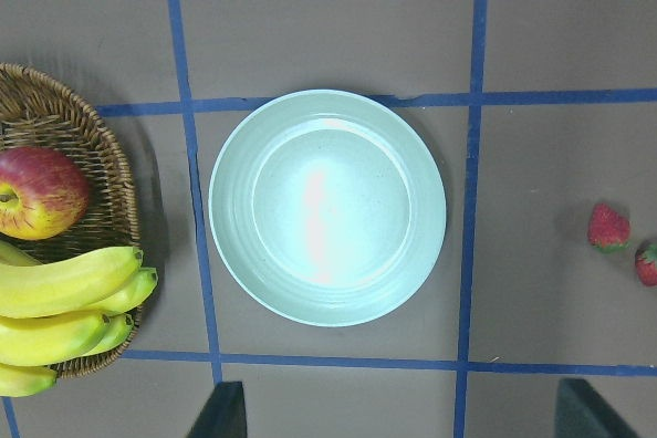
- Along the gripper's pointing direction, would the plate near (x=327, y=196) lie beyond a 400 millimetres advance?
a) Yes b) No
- b
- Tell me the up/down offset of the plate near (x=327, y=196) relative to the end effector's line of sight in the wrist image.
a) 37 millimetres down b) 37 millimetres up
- b
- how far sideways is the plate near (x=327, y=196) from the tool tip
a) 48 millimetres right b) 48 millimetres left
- b
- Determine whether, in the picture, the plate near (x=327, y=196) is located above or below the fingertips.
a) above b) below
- a
